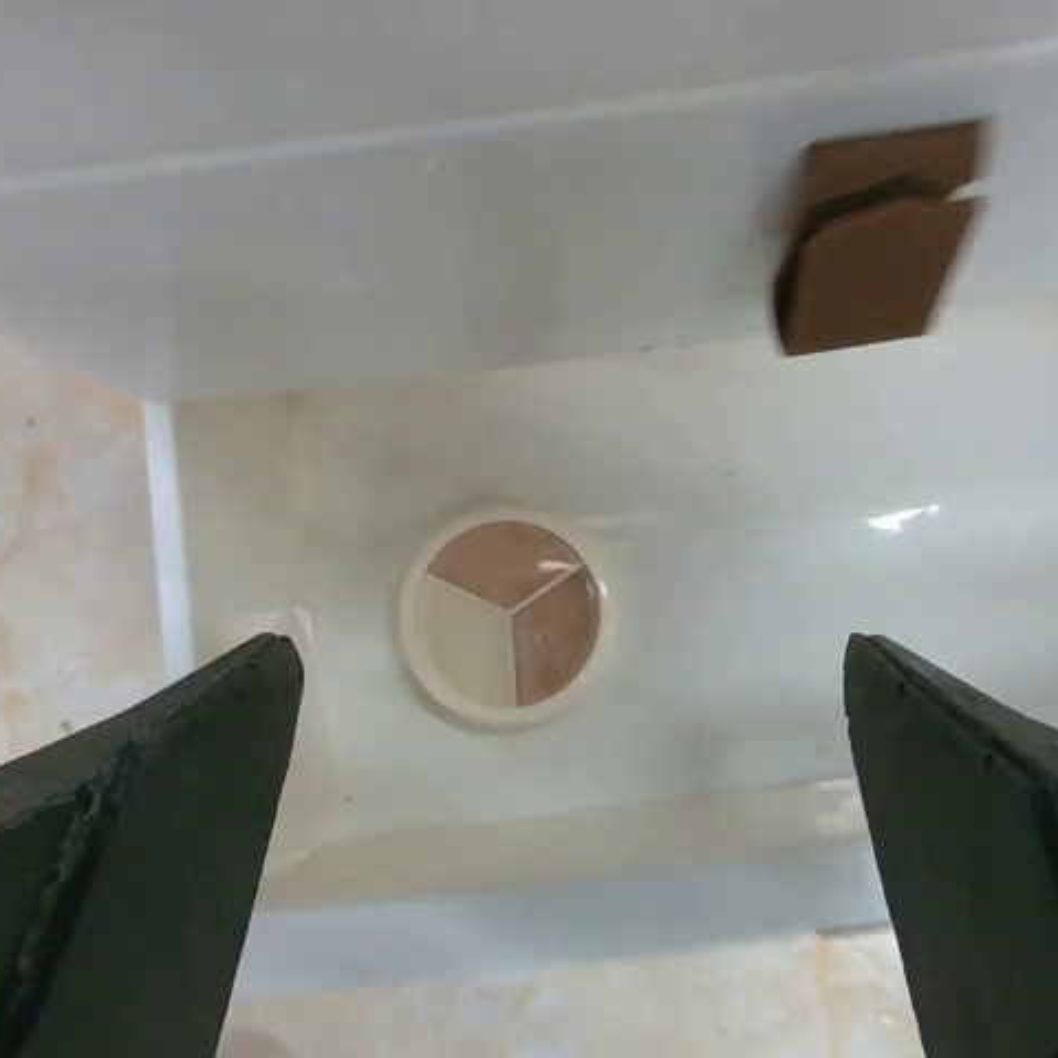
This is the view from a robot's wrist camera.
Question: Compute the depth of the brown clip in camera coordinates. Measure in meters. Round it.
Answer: About 0.11 m.

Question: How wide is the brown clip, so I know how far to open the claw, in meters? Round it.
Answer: About 0.02 m.

